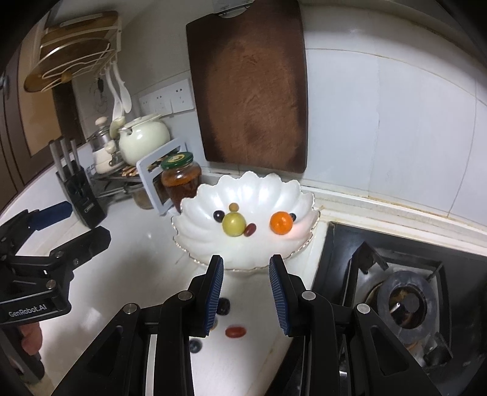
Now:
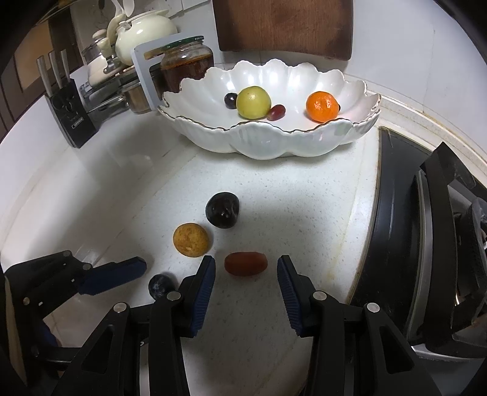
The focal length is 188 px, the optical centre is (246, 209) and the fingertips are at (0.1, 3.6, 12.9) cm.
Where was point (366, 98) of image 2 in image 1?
[312, 212]
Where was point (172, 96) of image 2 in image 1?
[177, 220]
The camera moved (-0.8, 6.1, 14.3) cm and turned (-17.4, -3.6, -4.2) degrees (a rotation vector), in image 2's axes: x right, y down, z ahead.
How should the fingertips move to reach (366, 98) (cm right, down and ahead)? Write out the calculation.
In image 1: (312, 212)
Lens distortion: too large to triangulate
Depth by eye ≈ 17.5 cm
Right of the camera ≈ 15.7 cm
Down from the camera ≈ -14.4 cm
From the fingertips = (right, down, depth) − fingertips = (15.7, -14.4, 17.5) − (0.1, 3.6, 12.9) = (15.6, -18.0, 4.6) cm
Between the fingers? no
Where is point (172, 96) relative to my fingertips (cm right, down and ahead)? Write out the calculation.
In image 1: (177, 220)
Lens distortion: too large to triangulate
Depth by eye ≈ 21.4 cm
Right of the camera ≈ -10.3 cm
Down from the camera ≈ -15.8 cm
From the fingertips = (right, down, depth) − fingertips = (-10.3, -15.8, 21.4) − (0.1, 3.6, 12.9) = (-10.4, -19.4, 8.5) cm
Between the fingers? no
